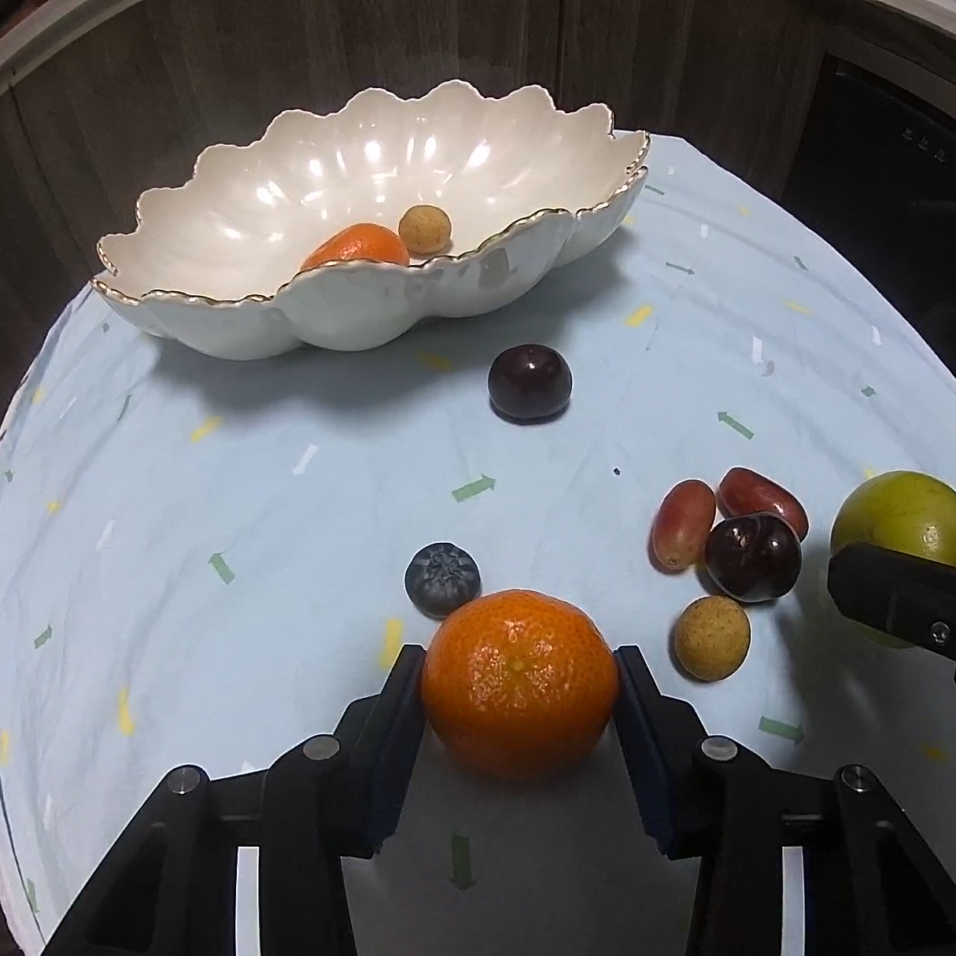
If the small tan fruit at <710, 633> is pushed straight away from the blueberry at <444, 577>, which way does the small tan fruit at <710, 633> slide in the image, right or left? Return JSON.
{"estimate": "right"}

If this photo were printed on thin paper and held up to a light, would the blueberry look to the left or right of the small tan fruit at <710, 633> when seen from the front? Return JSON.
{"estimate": "left"}

